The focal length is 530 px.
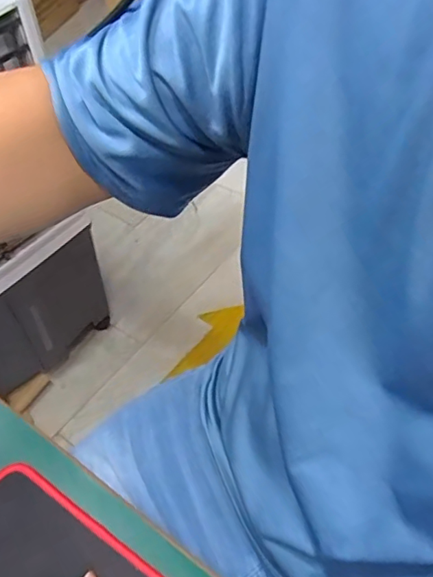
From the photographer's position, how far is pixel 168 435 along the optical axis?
0.526 m

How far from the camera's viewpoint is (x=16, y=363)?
1085mm

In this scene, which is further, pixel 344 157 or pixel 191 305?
pixel 191 305

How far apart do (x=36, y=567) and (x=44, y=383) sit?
0.911m

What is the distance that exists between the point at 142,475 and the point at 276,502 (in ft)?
0.570

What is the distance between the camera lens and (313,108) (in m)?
0.275

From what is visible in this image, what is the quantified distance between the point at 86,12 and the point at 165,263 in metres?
1.555

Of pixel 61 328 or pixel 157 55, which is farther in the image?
pixel 61 328

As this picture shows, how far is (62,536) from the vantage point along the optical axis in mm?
335

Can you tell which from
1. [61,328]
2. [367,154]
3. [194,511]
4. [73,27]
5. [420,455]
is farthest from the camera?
[73,27]

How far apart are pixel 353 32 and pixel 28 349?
3.267 ft

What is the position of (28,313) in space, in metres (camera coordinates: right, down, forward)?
(-0.384, 0.057, 1.048)

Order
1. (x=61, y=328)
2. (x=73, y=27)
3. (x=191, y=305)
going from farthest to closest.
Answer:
(x=73, y=27)
(x=191, y=305)
(x=61, y=328)

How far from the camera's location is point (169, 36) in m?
0.312

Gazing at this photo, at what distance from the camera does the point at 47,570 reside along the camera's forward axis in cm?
32.4

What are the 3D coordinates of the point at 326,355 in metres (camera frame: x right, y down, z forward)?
(0.066, 0.043, 0.325)

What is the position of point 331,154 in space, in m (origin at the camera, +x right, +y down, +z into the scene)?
(0.056, -0.064, 0.279)

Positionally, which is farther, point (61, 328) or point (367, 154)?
point (61, 328)

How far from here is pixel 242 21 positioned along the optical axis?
0.284 metres

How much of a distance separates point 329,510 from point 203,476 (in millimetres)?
191

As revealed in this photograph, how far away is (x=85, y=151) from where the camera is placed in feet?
1.183

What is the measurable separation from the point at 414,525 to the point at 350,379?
3.55 inches

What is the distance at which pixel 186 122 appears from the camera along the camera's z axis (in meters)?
0.335
